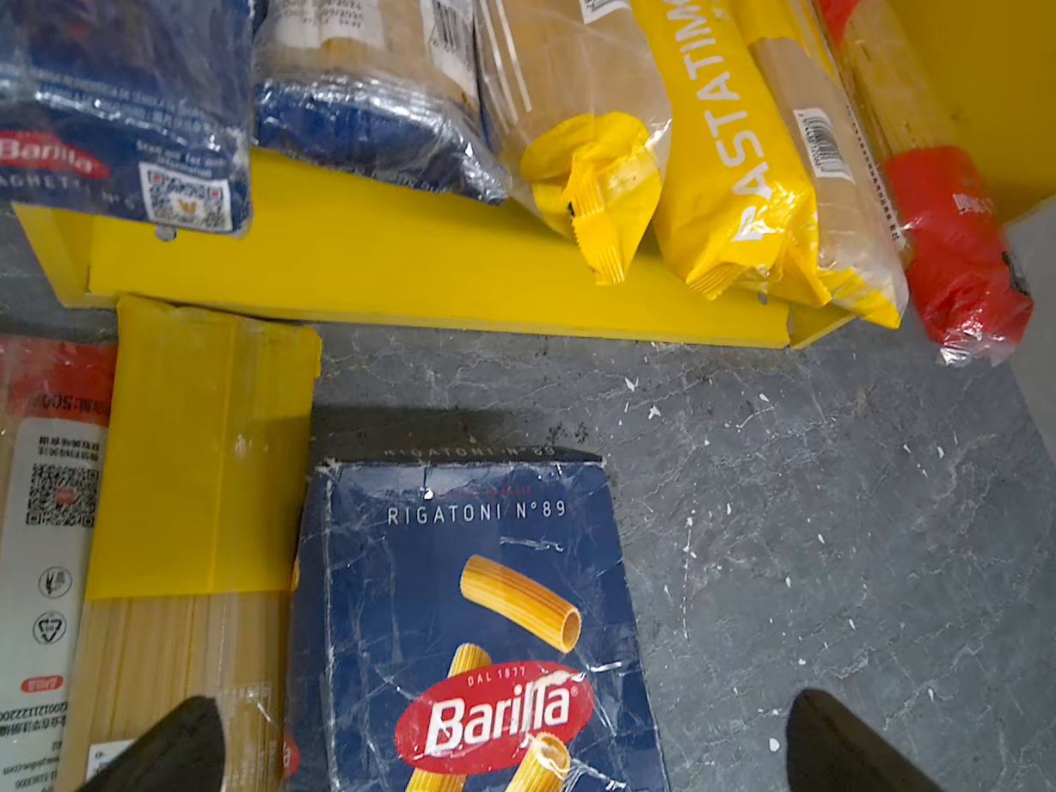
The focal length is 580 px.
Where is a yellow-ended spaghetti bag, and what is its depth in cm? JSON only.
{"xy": [580, 110], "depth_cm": 18.6}
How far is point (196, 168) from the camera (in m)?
0.141
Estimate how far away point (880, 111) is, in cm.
32.4
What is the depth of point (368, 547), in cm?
23.2
